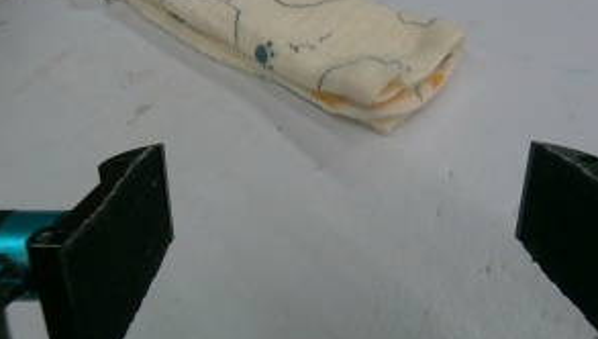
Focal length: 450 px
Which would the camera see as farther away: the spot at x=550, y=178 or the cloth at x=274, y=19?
The cloth at x=274, y=19
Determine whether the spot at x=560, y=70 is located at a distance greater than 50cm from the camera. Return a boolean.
False
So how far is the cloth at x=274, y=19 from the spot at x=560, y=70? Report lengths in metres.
Approx. 0.142m
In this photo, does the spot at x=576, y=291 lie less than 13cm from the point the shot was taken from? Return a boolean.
True
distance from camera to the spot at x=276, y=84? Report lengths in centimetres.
Approx. 23.5cm
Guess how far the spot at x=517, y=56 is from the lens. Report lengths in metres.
Approx. 0.214m
